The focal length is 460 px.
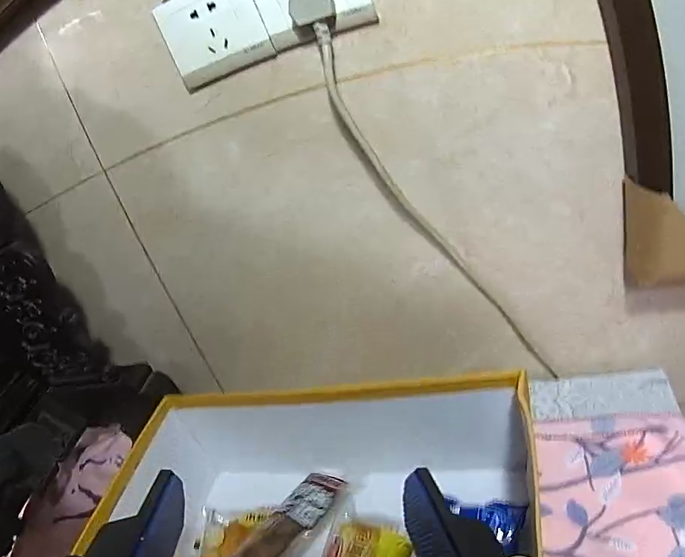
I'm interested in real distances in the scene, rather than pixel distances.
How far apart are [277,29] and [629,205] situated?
0.311 metres

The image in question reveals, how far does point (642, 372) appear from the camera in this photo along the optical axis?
409mm

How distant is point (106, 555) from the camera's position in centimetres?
6.7

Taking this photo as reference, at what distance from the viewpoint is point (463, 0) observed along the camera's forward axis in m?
0.292

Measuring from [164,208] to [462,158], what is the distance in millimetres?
282

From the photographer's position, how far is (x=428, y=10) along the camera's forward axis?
0.991ft

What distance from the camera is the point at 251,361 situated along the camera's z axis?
517 millimetres

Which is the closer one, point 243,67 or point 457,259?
point 243,67

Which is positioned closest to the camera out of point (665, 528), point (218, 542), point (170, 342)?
point (665, 528)

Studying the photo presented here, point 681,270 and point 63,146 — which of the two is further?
point 63,146

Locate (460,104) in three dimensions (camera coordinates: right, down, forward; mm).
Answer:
(93, -139, 336)

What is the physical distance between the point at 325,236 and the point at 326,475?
0.729 ft

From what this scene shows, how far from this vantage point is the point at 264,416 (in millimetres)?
376

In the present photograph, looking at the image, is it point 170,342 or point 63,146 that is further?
point 170,342

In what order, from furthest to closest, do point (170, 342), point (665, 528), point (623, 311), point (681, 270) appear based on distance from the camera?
point (170, 342) > point (623, 311) > point (681, 270) > point (665, 528)

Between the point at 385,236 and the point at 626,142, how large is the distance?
0.749ft

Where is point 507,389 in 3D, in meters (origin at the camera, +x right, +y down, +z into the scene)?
(0.119, 0.075, 0.308)

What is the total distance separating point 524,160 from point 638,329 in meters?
0.212

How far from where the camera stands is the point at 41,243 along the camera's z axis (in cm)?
48.2

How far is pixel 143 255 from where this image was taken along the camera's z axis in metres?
0.466

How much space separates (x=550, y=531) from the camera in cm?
29.8

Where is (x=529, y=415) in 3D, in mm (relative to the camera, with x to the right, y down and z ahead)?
(122, 83, 269)

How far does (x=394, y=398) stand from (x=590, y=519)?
196 mm
